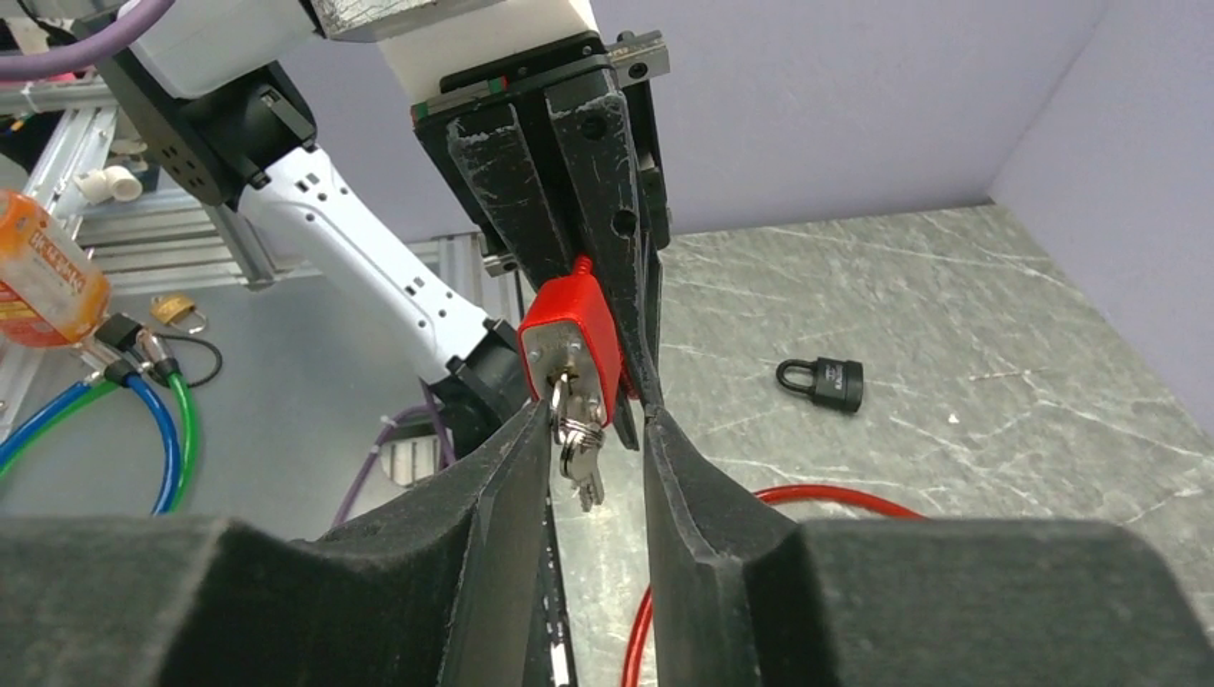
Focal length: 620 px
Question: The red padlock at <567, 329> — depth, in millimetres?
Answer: 151 mm.

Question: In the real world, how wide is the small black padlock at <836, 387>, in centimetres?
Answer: 5.0 cm.

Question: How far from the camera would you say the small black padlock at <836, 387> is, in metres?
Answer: 0.650 m.

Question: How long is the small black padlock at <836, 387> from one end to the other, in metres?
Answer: 0.088 m.

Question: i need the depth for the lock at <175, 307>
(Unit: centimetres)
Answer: 68.7 cm.

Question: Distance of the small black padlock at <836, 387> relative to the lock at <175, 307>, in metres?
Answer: 0.730 m.

